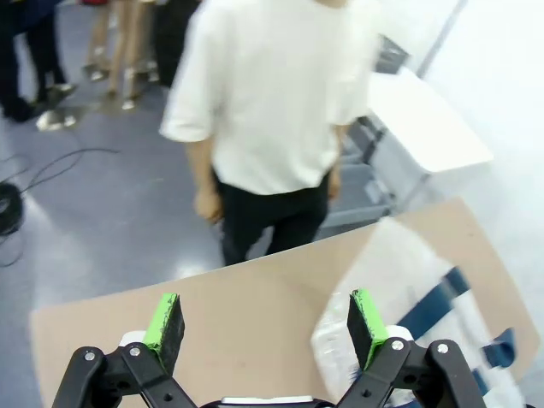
**What distance separates pixel (329, 89) from pixel (288, 360)?
Options: 52.0 centimetres | 25.6 centimetres**
52.0 centimetres

**Give me the direct distance from pixel (132, 301) to pixel (325, 346).
Options: 17.2 centimetres | 36.1 centimetres | 8.2 centimetres | 75.8 centimetres**
36.1 centimetres

**Between pixel (325, 346) and pixel (55, 141), how much farther out is the latter?
Options: 52.6 centimetres | 251.1 centimetres | 115.0 centimetres**
115.0 centimetres

**In this image, is pixel (447, 128) over 81 centimetres away from the camera?
Options: No | Yes**
Yes

**Tell me how far it is between pixel (55, 141) and pixel (447, 128).
Options: 220.8 centimetres | 111.6 centimetres**
220.8 centimetres

**Can you tell if pixel (20, 248) is more than 200 centimetres away from the camera?
Options: No | Yes**
No

**Ranking pixel (329, 89) and pixel (132, 301) by distance from the camera, which comes out farther?
Options: pixel (132, 301) | pixel (329, 89)**
pixel (329, 89)

